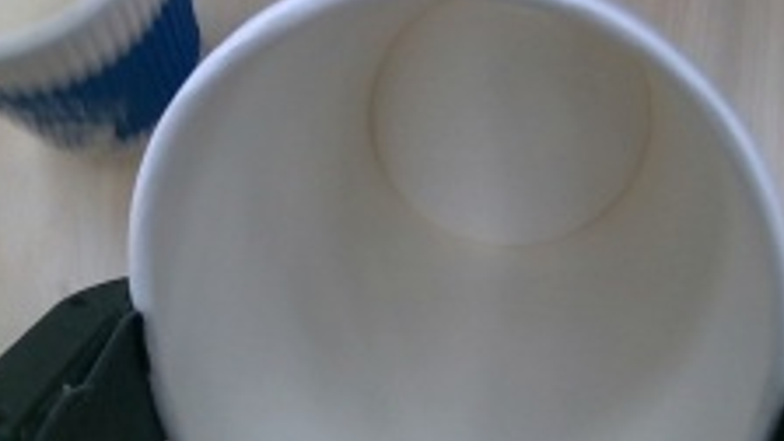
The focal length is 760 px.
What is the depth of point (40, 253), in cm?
22.9
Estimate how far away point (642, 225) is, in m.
0.122
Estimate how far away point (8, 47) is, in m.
0.147
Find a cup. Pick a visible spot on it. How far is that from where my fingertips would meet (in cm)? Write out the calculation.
Where the fingertips would meet: pixel (422, 324), depth ~ 11.4 cm
Cup: pixel (467, 295), depth ~ 13.9 cm
Ahead = object depth - fingertip depth = 13.9 - 11.4 = 2.5 cm
Right of the fingertips ~ 1.0 cm
Down from the fingertips ~ -0.3 cm
Total distance = sqrt(ahead**2 + right**2 + down**2) = sqrt(2.5**2 + 1.0**2 + (-0.3)**2) = 2.7 cm
